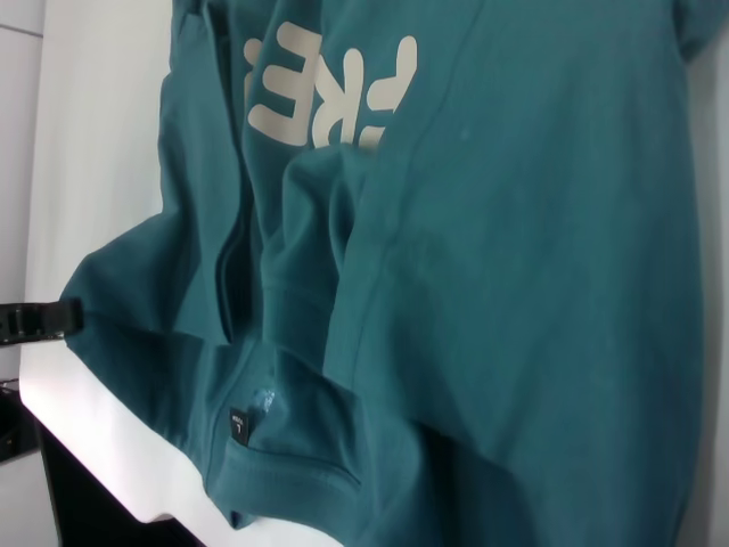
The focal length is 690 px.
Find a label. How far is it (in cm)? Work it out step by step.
Location: (238, 426)
Opposite edges: (239, 410), (239, 443)
Apparent span = 443 − 410 = 33 px
Real span ≈ 1.4 cm
Distance = focal length × real span ÷ apparent span = 690 × 1.4 ÷ 33 = 29.3 cm
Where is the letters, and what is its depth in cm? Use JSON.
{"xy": [330, 90], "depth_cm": 31.9}
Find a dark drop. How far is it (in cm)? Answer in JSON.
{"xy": [101, 524], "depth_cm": 67.3}
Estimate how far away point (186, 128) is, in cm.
42.7
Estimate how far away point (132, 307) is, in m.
0.432
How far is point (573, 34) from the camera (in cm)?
21.0
